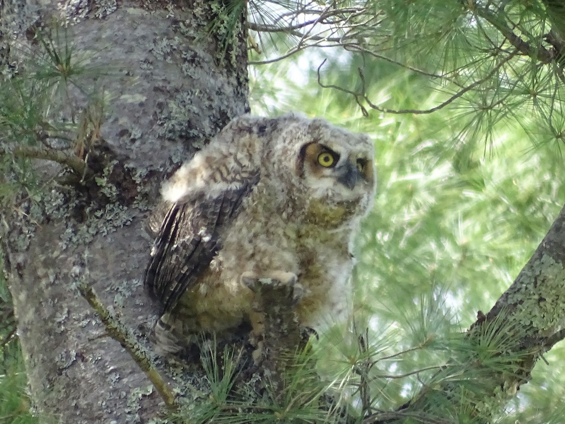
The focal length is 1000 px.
**Planning a pinch grasp: is the thin twig seen at (128, 344) narrower than the 30 mm finger gap? Return a boolean.**
true

**Report the depth value at the thin twig seen at (128, 344). I need it in mm. Tell me briefly.**
The thin twig seen at (128, 344) sits about 1039 mm away.

**From this vantage point, how far off is the owl fledgling in mm? Tell me briefly.**
Maybe 1232 mm.

